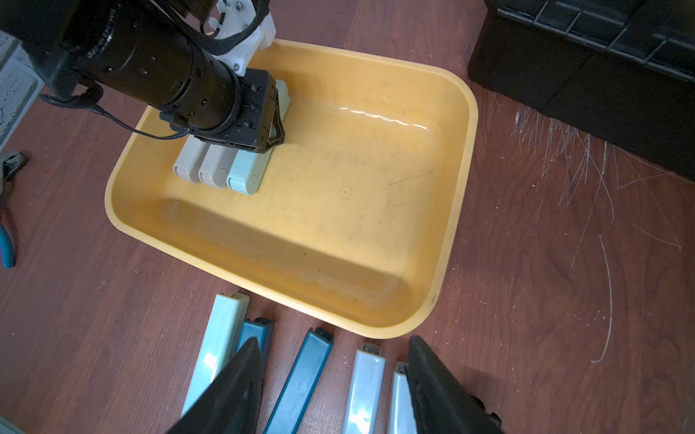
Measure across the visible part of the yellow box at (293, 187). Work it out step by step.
Actual size ≈ 24.9 cm
Endpoints: (253, 292), (346, 50)
Apparent size = √((346 - 253)² + (292 - 50)²) = 259 px
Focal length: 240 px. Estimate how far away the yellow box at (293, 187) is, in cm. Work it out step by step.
Depth = focal length · actual size / apparent size = 240 · 24.9 / 259 = 23.1 cm
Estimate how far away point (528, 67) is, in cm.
25.2
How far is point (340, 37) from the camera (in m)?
0.37
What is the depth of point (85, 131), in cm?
37.3
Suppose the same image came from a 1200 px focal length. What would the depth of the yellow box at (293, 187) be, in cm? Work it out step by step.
Depth = focal length · actual size / apparent size = 1200 · 24.9 / 259 = 115.4 cm
